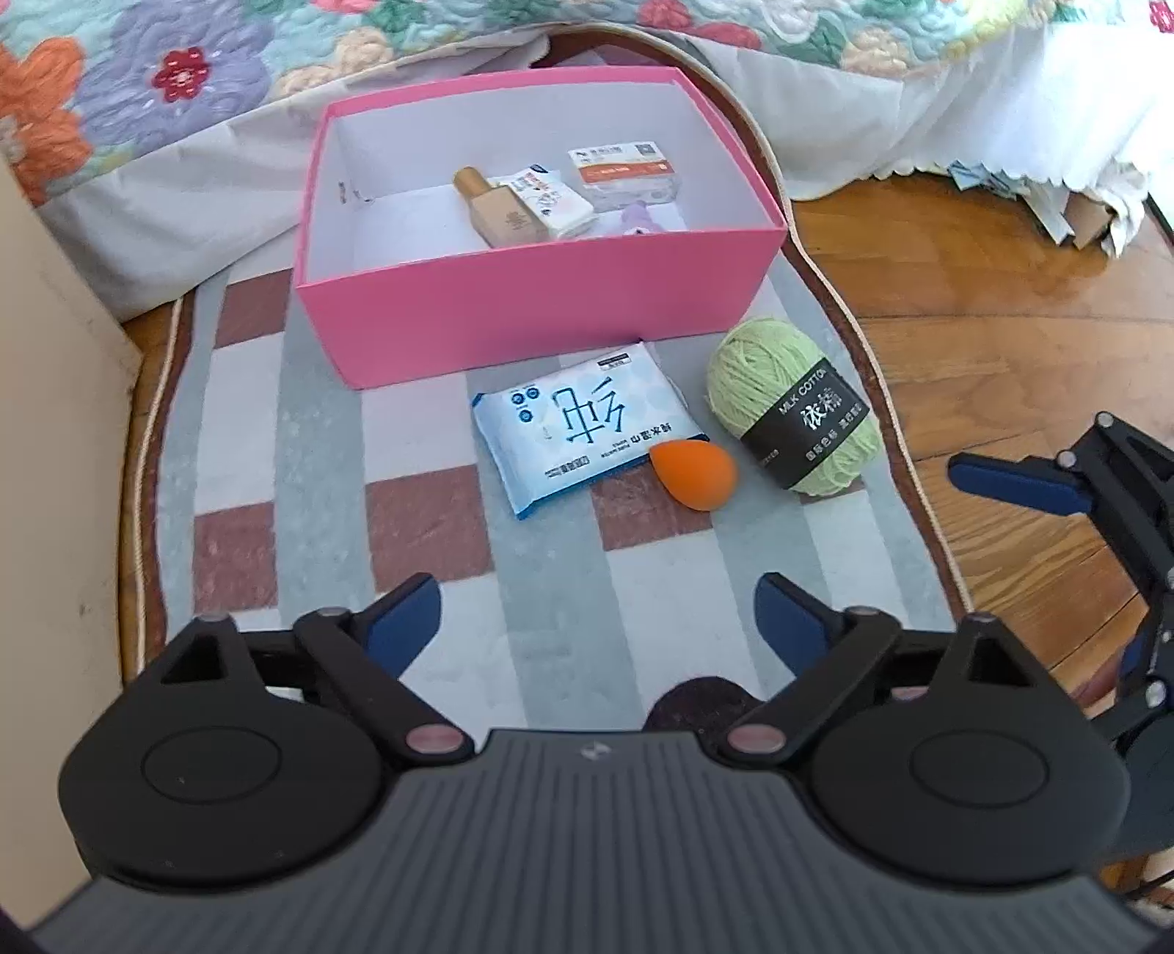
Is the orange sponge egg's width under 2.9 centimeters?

no

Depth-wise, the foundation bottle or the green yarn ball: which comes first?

the green yarn ball

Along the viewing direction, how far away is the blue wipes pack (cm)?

about 32.3 centimeters

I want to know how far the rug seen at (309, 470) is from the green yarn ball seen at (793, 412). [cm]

about 29.1 centimeters

